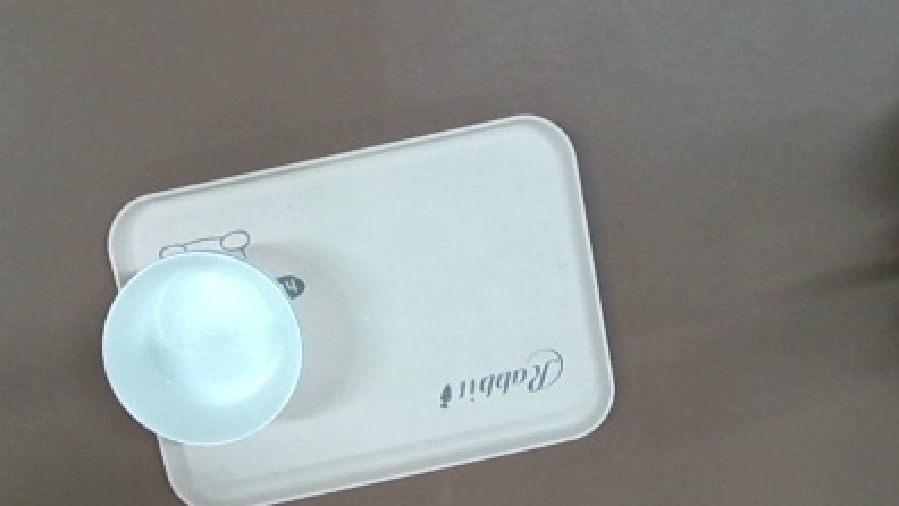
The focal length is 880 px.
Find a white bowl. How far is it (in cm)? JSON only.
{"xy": [200, 334], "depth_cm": 56.7}
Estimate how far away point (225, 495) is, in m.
0.600
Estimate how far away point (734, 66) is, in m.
0.565
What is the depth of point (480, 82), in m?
0.562
